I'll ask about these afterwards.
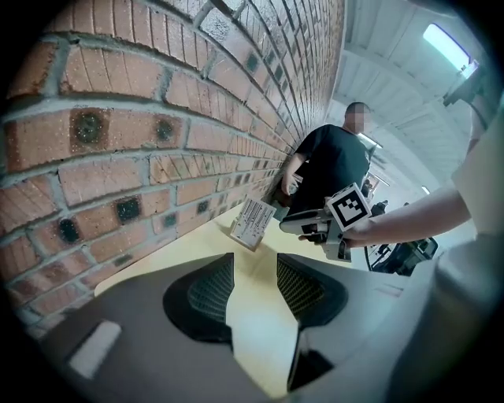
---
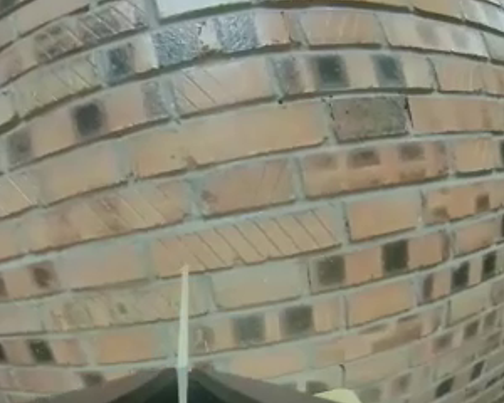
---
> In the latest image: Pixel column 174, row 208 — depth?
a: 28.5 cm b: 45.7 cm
a
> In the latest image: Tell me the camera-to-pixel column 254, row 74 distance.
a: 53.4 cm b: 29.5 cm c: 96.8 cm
b
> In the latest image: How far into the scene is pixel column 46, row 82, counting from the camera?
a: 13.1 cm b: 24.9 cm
b
